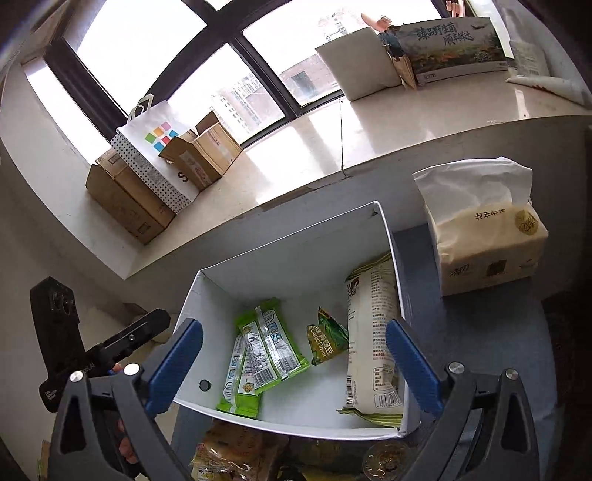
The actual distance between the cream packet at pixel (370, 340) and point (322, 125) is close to 46.0 centimeters.
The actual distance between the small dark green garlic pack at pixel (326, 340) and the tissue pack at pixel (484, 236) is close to 20.3 centimeters.
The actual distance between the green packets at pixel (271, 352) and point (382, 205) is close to 25.2 centimeters.
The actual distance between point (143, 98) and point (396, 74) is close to 78.3 centimeters.
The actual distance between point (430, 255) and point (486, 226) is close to 11.3 centimeters.
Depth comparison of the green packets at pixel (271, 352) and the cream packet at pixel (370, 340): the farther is the green packets.
